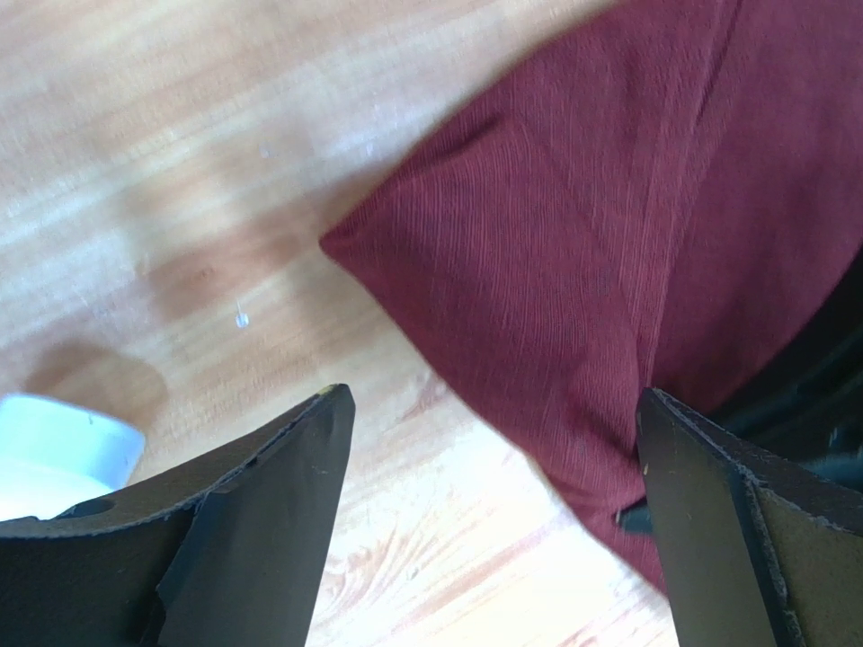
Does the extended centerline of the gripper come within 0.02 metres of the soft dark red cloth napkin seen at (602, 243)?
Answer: no
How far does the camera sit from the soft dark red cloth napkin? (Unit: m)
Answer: ~0.191 metres
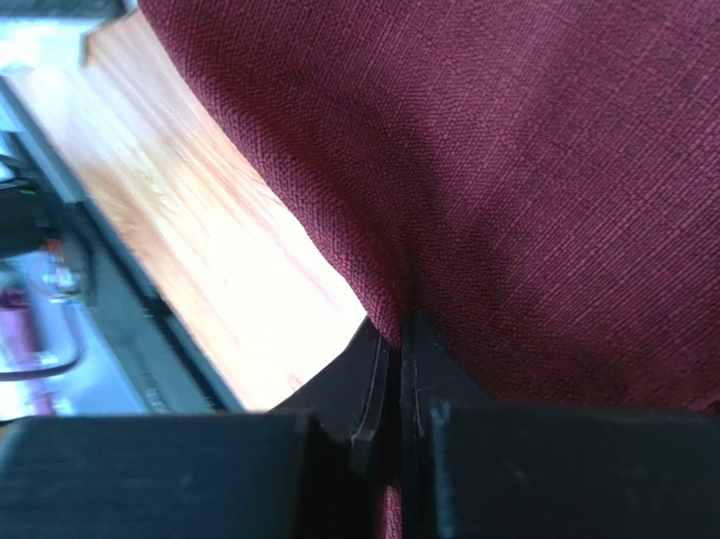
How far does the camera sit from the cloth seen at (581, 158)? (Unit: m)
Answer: ~0.108 metres
